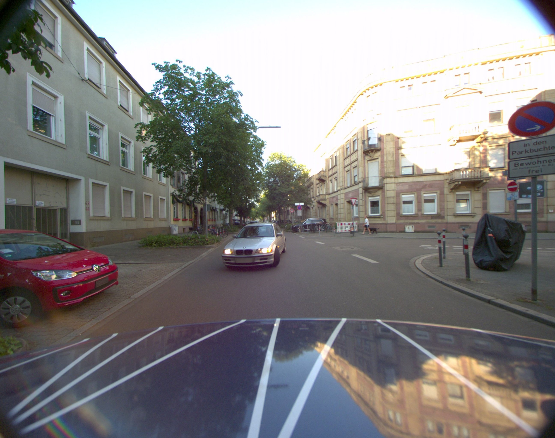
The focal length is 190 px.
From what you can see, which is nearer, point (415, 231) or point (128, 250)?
point (128, 250)

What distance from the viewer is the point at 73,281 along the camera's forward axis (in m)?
3.37

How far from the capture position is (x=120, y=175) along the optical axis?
13.2 metres

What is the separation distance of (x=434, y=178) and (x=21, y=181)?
25.9 meters

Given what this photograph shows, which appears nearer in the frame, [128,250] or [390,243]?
[128,250]

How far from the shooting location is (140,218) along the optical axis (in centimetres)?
1528

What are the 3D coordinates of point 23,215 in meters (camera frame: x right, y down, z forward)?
(-10.80, -0.24, 8.24)

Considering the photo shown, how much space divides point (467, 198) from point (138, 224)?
2657 centimetres

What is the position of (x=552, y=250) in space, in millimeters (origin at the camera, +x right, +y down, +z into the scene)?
(13107, 1392, 9308)

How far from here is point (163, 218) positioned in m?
19.3

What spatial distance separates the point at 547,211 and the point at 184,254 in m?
25.6

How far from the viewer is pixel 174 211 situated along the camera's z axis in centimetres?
2188

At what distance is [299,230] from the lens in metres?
22.2

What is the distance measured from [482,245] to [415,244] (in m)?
6.70

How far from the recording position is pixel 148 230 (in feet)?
53.4

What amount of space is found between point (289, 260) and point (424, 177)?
644 inches

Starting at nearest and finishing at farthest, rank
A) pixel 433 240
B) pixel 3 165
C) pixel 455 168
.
pixel 3 165 < pixel 433 240 < pixel 455 168

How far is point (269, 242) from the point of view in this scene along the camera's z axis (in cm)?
663

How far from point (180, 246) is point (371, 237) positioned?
14.2 metres

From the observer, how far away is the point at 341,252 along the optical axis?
940 cm

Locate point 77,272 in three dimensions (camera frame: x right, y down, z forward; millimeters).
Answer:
(-3689, 942, 3575)

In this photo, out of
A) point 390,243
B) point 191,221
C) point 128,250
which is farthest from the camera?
point 191,221

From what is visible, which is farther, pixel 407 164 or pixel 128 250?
pixel 407 164
